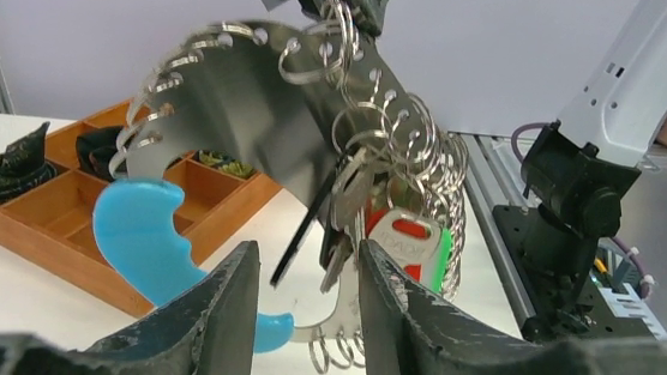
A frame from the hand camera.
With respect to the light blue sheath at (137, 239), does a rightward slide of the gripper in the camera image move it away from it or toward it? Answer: Away from it
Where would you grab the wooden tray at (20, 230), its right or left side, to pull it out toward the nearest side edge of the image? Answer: Left
